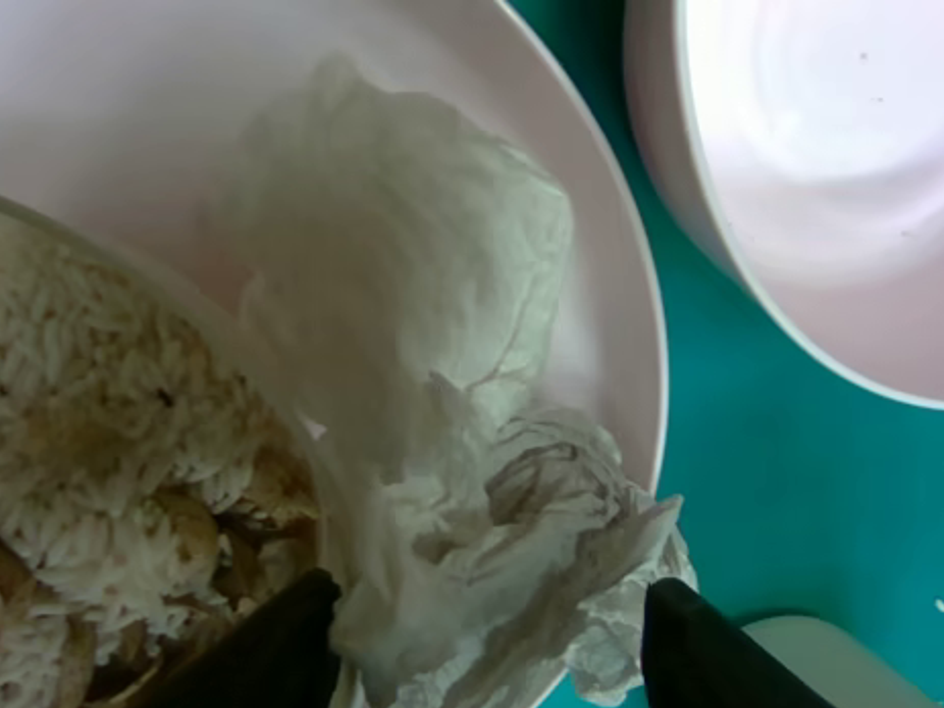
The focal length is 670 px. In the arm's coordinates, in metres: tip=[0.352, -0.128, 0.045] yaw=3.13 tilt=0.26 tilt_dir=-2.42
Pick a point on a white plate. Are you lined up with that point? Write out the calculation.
White plate: at (74, 103)
Spot straight below the gripper: (488, 603)
Gap right in the image ≈ -0.060 m
Gap up in the image ≈ 0.069 m
Image right, in the arm's axes = (cos(yaw), sin(yaw)) = (cos(3.13), sin(3.13)) = (-1.000, 0.012)
Image up, in the arm's axes = (-sin(yaw), cos(yaw)) = (-0.012, -1.000)
Move = gap right · image right + gap up · image up = -0.060 · (-1.000, 0.012) + 0.069 · (-0.012, -1.000) = (0.059, -0.070) m
Target = tip + move = (0.352, -0.128) + (0.059, -0.070) = (0.411, -0.198) m
Length of the move = √(0.059² + (-0.070)²) = 0.092 m
Lined up (within 0.02 m)? 0.092 ≥ 0.02, so no
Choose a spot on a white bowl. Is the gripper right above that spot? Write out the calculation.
White bowl: at (889, 141)
Spot straight below the gripper: (488, 603)
Gap right in the image ≈ 0.091 m
Gap up in the image ≈ 0.067 m
Image right, in the arm's axes = (cos(yaw), sin(yaw)) = (cos(3.13), sin(3.13)) = (-1.000, 0.012)
Image up, in the arm's axes = (-sin(yaw), cos(yaw)) = (-0.012, -1.000)
Move = gap right · image right + gap up · image up = 0.091 · (-1.000, 0.012) + 0.067 · (-0.012, -1.000) = (-0.092, -0.066) m
Target = tip + move = (0.352, -0.128) + (-0.092, -0.066) = (0.260, -0.194) m
Length of the move = √((-0.092)² + (-0.066)²) = 0.113 m
Lined up (within 0.02 m)? 0.113 ≥ 0.02, so no
